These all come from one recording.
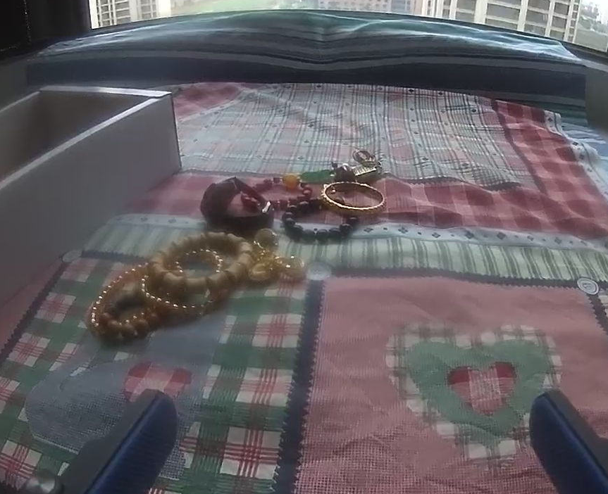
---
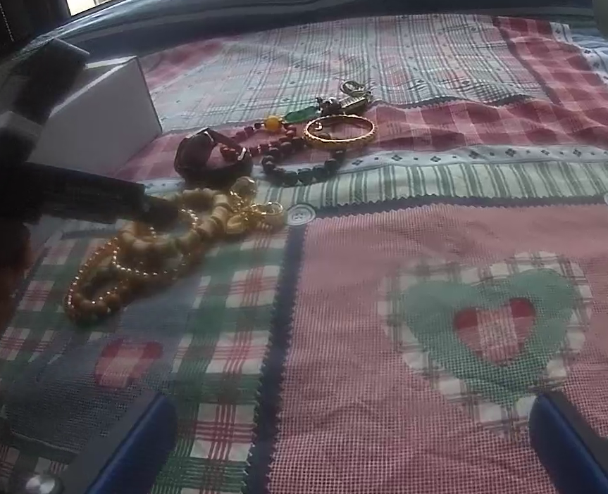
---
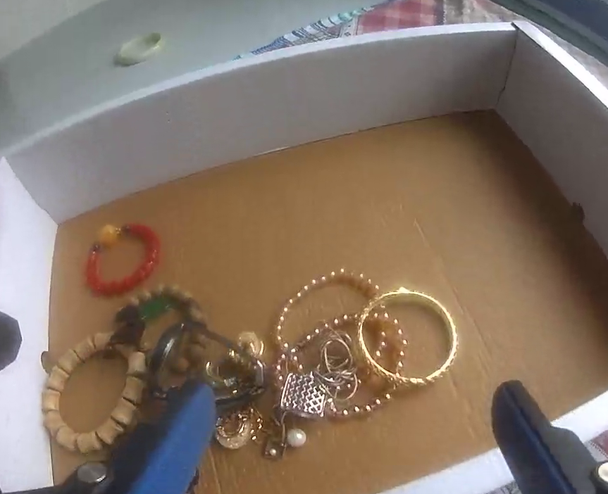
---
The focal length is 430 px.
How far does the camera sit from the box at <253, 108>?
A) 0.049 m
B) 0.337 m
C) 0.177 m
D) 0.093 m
B
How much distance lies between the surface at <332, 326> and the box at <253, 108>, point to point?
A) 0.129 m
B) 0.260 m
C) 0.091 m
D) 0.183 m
D
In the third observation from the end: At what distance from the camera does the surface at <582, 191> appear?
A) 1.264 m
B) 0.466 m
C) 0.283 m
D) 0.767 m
B
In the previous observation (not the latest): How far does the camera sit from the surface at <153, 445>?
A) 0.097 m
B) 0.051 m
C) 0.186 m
A
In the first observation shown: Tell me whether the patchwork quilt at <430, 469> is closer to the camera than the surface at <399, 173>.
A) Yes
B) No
A
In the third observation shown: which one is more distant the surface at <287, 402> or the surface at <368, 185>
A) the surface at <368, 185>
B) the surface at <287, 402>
A
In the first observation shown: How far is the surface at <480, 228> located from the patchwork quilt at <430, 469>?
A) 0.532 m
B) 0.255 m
B
